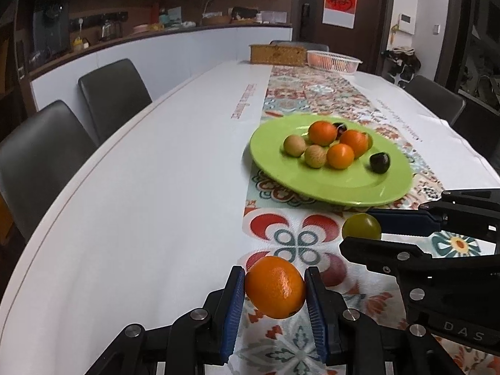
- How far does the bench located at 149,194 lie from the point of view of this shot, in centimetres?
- 23.6 centimetres
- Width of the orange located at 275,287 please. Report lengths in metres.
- 0.029 metres
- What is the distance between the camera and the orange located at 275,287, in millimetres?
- 103 millimetres
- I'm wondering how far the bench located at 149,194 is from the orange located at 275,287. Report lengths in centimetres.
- 20.7 centimetres
